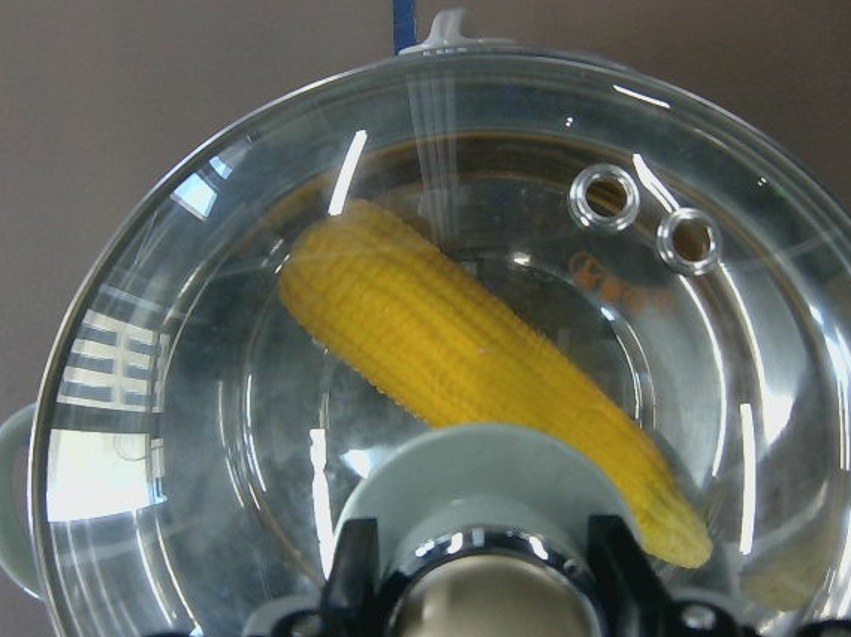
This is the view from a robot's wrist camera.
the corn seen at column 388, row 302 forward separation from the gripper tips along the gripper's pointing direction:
7 cm
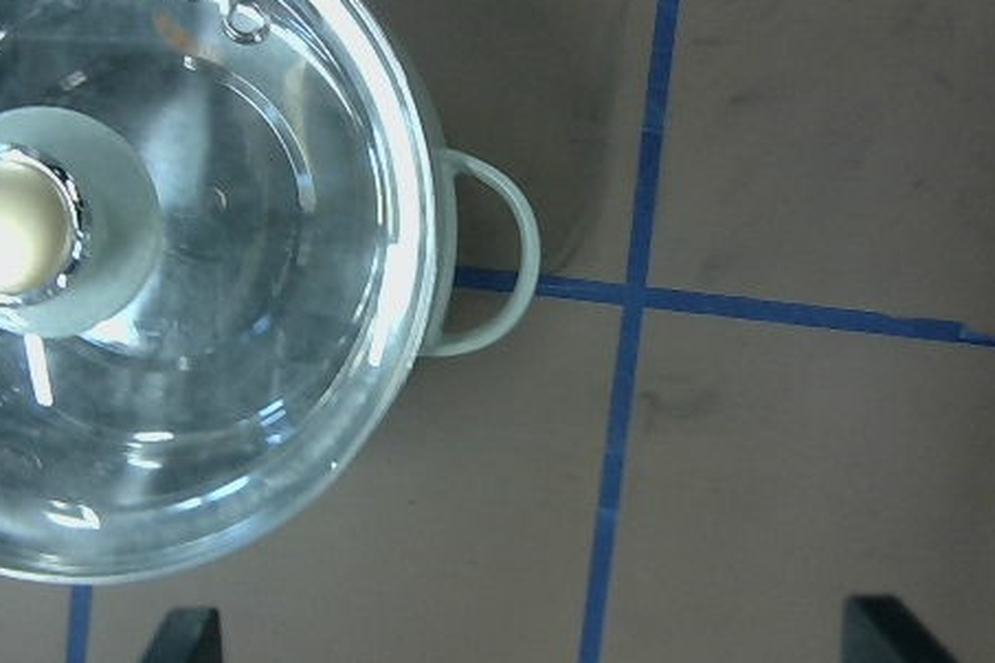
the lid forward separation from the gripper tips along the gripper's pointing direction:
13 cm
